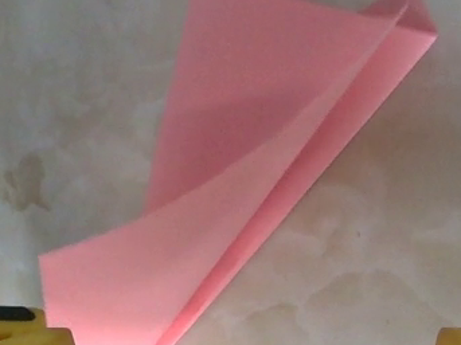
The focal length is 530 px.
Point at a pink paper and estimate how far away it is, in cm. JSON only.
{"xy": [281, 75], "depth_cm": 15.0}
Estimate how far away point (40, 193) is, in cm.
24.0
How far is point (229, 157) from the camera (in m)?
0.164
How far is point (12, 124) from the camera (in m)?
0.256
